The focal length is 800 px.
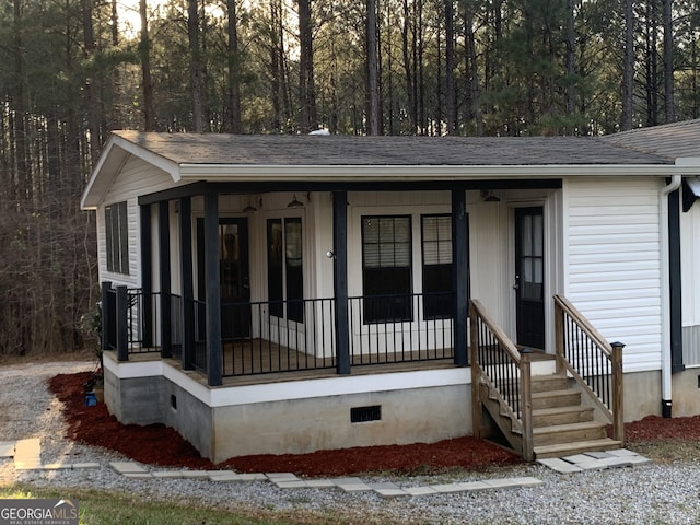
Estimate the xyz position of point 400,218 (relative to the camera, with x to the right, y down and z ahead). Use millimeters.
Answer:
(651, -567, 10242)

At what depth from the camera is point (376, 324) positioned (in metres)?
9.89

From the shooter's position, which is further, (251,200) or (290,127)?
(290,127)

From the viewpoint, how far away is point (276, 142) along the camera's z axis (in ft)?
34.0

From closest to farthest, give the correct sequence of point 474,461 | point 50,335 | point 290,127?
point 474,461 < point 50,335 < point 290,127

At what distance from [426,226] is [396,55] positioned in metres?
21.9

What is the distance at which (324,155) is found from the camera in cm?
902

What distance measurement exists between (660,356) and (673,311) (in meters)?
0.59

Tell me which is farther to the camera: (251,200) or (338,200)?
(251,200)

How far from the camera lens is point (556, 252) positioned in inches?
384

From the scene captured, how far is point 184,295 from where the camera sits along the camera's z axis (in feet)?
30.9

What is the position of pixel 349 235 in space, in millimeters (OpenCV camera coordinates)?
(-7, -337, 10055)

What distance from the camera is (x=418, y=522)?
20.6 feet

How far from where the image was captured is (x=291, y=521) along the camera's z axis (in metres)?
6.21

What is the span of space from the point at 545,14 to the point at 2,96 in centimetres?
1773

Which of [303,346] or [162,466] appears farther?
[303,346]

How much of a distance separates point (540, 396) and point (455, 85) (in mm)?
21197

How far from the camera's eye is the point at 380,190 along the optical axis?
8875 millimetres

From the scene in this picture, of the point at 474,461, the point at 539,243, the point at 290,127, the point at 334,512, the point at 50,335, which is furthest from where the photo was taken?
the point at 290,127

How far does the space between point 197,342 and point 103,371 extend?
8.45 ft

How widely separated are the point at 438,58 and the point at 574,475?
2306cm

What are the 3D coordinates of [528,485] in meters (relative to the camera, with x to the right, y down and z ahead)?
(1.64, 2.04, 7.31)

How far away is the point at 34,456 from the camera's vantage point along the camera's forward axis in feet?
30.2
